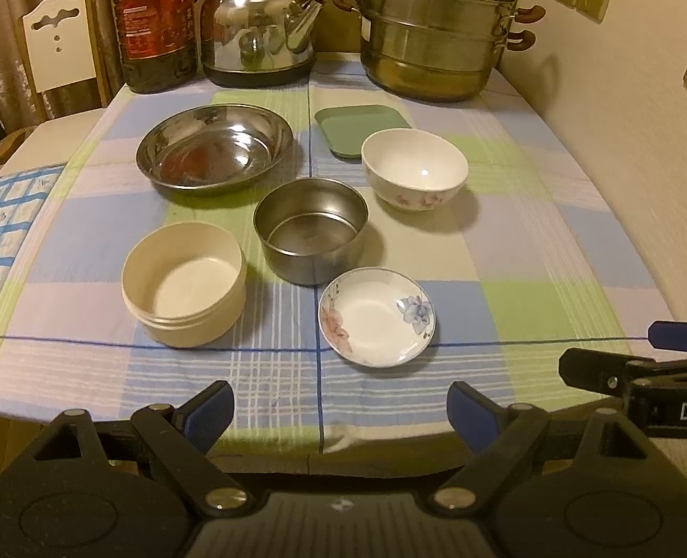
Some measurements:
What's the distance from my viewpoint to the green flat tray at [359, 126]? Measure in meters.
0.574 m
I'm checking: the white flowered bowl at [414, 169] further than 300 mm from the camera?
yes
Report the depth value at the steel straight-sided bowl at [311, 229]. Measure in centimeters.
43.0 cm
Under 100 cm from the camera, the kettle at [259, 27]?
yes
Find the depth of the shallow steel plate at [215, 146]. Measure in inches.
20.2 in
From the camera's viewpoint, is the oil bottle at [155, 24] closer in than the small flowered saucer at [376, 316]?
no
